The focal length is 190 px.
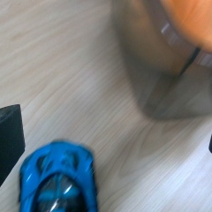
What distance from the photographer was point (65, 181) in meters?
0.160

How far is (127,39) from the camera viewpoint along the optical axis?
10.55 inches

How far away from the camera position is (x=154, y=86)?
238 millimetres

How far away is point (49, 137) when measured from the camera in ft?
0.663

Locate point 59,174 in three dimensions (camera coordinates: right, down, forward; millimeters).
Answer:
(-40, 59, 163)

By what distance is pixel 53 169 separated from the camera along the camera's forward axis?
16.5 cm

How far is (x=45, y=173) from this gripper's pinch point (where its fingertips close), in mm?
92

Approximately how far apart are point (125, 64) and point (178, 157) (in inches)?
4.99

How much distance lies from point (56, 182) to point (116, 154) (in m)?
0.067

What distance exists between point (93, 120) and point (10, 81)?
0.370 feet

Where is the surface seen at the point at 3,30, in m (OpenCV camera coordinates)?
(-0.143, -0.106, 0.262)

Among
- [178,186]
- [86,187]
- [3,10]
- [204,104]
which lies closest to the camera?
[86,187]

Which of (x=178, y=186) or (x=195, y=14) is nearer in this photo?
(x=195, y=14)

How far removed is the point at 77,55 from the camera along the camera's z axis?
0.251m

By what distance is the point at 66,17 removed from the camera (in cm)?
28.0

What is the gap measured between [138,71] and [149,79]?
19 mm

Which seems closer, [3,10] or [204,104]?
[204,104]

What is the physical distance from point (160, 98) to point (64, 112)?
0.113 m

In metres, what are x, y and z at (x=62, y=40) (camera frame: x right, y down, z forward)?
(-0.060, -0.090, 0.260)

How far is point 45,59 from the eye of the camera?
0.803 ft

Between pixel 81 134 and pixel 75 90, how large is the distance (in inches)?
2.17

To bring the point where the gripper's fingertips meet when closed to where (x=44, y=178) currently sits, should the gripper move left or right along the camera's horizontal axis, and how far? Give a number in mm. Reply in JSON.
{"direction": "left", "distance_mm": 58}

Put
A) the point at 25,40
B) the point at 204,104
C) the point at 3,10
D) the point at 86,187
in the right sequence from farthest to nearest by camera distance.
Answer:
the point at 3,10 > the point at 25,40 > the point at 204,104 > the point at 86,187

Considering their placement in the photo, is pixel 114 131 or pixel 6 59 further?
pixel 6 59

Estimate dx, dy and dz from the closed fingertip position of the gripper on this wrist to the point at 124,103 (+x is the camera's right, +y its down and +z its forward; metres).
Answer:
(0.015, -0.010, 0.111)

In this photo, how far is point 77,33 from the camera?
10.50 inches

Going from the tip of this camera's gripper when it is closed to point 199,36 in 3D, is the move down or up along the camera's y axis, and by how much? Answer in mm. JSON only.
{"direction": "up", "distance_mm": 66}
